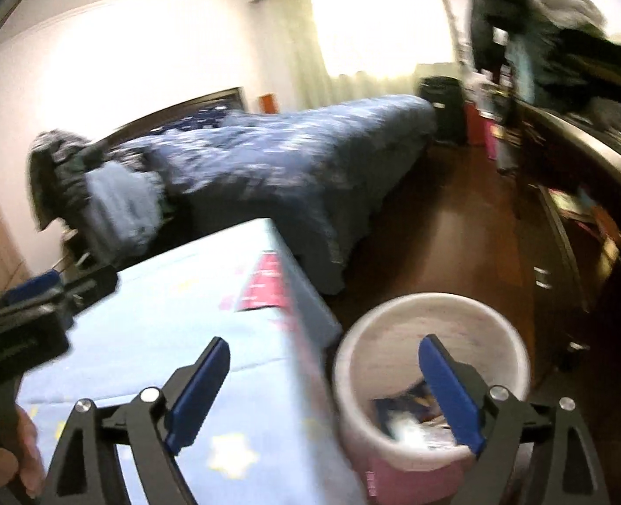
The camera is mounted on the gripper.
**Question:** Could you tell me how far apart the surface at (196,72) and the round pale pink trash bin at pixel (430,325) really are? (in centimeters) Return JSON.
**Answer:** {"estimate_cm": 315.4}

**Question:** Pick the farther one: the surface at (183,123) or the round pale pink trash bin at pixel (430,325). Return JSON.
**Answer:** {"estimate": "surface at (183,123)"}

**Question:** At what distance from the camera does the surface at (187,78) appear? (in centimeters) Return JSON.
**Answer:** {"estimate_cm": 219.2}

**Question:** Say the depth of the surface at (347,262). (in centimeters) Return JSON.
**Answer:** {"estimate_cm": 111.9}

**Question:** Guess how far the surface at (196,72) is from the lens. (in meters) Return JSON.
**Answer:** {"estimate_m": 2.256}

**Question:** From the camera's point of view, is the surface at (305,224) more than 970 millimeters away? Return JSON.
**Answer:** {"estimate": false}

